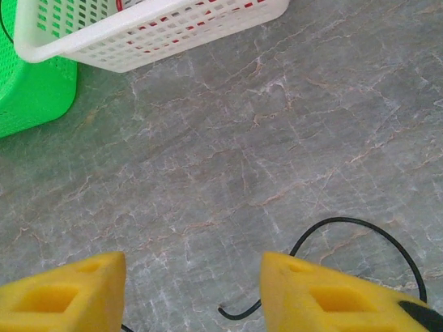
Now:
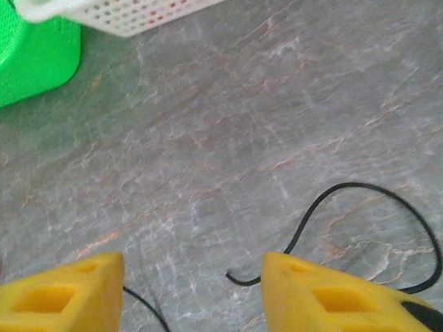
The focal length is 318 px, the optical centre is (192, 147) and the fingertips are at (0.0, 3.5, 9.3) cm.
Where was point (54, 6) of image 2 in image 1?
[53, 47]
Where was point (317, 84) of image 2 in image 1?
[305, 121]
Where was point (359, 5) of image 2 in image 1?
[341, 46]
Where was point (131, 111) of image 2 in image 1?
[125, 145]
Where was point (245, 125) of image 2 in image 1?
[237, 160]
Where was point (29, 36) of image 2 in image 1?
[27, 74]
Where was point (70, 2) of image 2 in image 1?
[69, 44]
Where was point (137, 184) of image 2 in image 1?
[131, 217]
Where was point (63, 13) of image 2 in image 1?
[61, 54]
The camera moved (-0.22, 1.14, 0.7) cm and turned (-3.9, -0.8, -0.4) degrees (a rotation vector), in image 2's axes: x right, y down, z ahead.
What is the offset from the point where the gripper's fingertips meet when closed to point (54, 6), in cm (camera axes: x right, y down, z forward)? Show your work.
Same point in image 1: (53, 47)
Lens distortion: small, but the shift is too small to rely on once the turn is undone
Depth ≈ 24.0 cm
Right of the camera ≈ -10.6 cm
Down from the camera ≈ -10.8 cm
Offset = (right, down, depth) - fingertips = (-10.6, -10.8, 24.0) - (0.0, 3.5, 9.3) = (-10.6, -14.3, 14.7) cm
Would the fingertips close on that exact spot? no
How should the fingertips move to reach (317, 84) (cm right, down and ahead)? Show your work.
Same point in image 1: (305, 121)
Lens distortion: small
With the camera's turn undone = (305, 121) rotated by (3.9, 0.8, 0.4) degrees = (311, 100)
Disparity in y = 100 - 84 = 16 px
Pixels from centre = 100 - 147 = -47 px
Depth = (focal length * move down - pixels from centre * move ahead) / disparity = (318 * 1.14 - (-47) * 0.7) / 16 = (362.52 - (-32.9)) / 16 = 395.42 / 16 = 24.7 cm
Right of the camera = (x - centre x) * depth / focal length = (317 - 192) * 24.7 / 318 = 9.7 cm
Down from the camera = (y - centre y) * depth / focal length = (84 - 147) * 24.7 / 318 = -4.9 cm
Offset = (right, down, depth) - fingertips = (9.7, -4.9, 24.7) - (0.0, 3.5, 9.3) = (9.7, -8.4, 15.4) cm
Would the fingertips close on that exact spot? no
